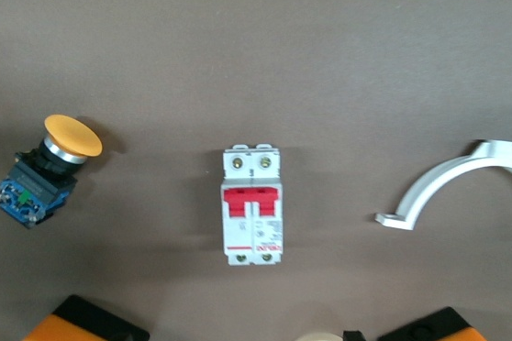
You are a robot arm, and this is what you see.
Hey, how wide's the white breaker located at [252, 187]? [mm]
Close to 34 mm.
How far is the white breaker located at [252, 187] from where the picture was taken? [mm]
207 mm, roughly.
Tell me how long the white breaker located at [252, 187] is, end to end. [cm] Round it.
Approximately 8 cm.
